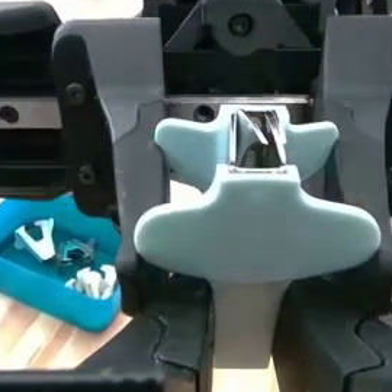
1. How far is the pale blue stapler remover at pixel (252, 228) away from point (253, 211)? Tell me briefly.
Just about 3 millimetres.
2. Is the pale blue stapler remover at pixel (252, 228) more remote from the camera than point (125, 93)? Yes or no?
No
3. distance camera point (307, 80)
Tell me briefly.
145 millimetres from the camera.
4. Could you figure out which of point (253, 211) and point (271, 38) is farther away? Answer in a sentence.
Point (271, 38) is further away.
